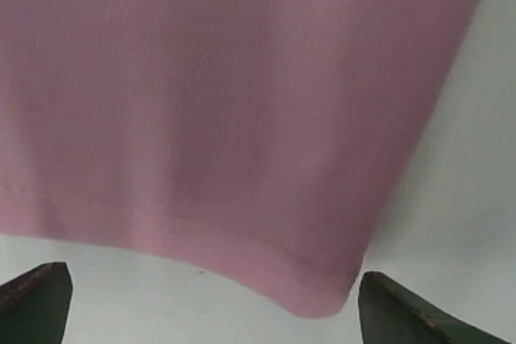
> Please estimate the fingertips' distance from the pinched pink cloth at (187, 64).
5.8 cm
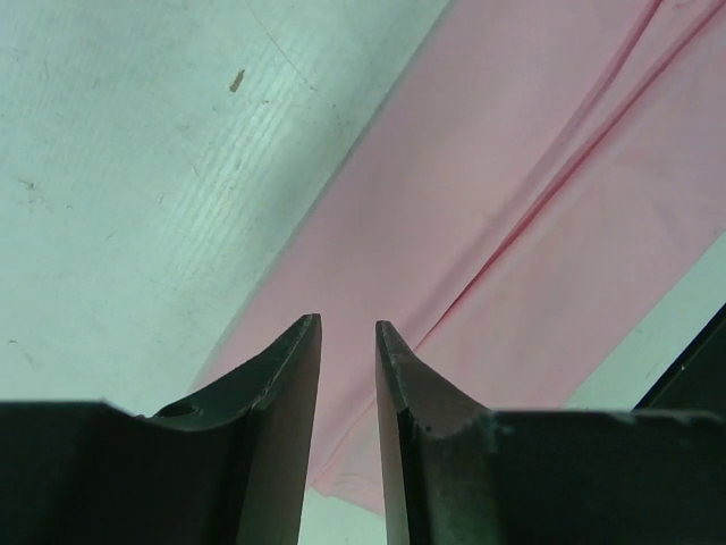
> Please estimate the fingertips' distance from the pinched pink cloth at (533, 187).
17.4 cm
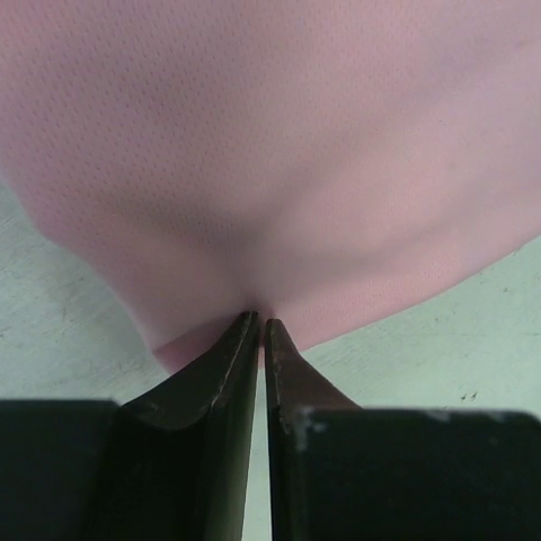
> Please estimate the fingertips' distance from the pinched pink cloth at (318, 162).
5.7 cm
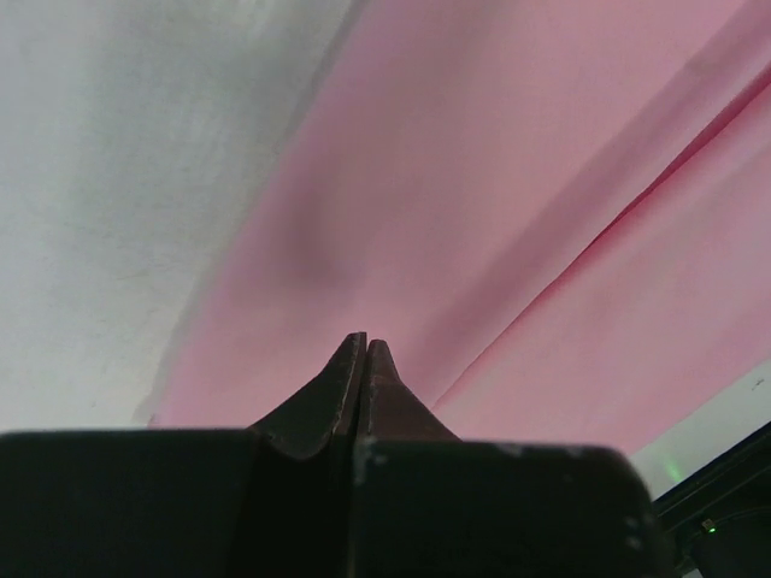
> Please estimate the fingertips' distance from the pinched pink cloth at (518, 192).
7.2 cm
